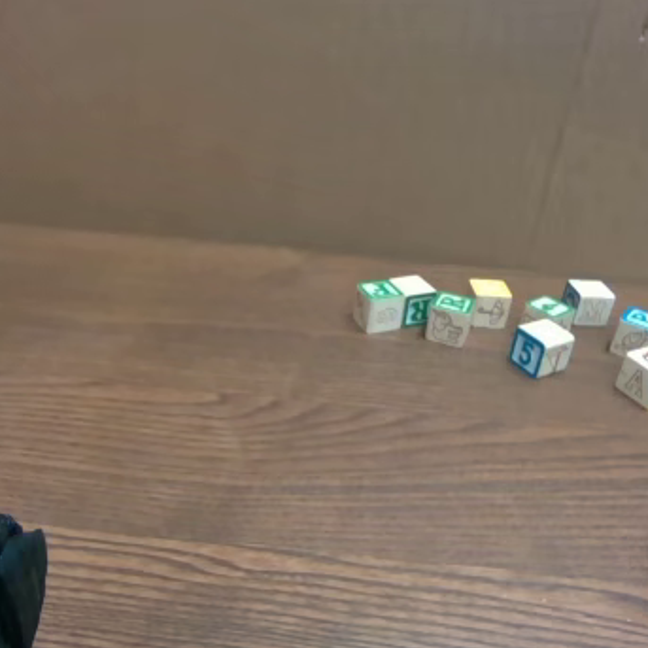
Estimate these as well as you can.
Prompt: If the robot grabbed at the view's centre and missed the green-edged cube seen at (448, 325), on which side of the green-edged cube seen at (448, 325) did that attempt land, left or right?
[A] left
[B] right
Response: A

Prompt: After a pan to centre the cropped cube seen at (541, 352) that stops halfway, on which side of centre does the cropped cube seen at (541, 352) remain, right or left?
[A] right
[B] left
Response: A

